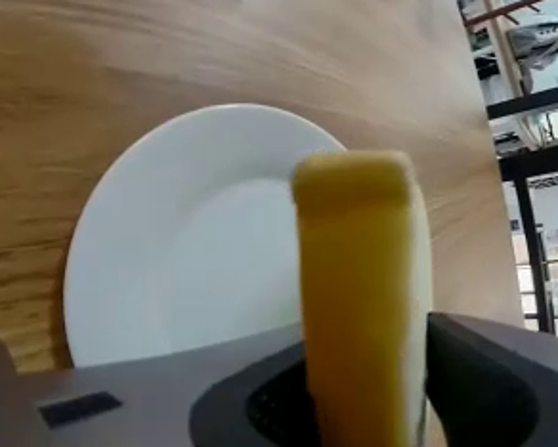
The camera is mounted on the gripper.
### What distance separates the surface at <511, 48> from the camera?
1: 1.23 m
2: 2.29 m
1

### For the surface at <516, 79> and the surface at <293, 56>, which is farther from the camera?
1: the surface at <293, 56>
2: the surface at <516, 79>
2

### Depth to the surface at <197, 39>, please.
1: 0.12 m
2: 0.06 m
1

### Quick sanity check: the surface at <224, 73> more than 0.05 m out from the camera?
1: Yes
2: No
1

### Of the two, the surface at <495, 176> and the surface at <178, 128>, which is closest to the camera?
1: the surface at <495, 176>
2: the surface at <178, 128>
2

### How far do you reckon the surface at <495, 176> is from the surface at <224, 73>?
1: 0.22 m
2: 0.48 m
2

### Determine the distance from the surface at <511, 48> to the surface at <197, 39>.
1: 2.13 m
2: 0.57 m
3: 0.30 m
4: 1.10 m
1

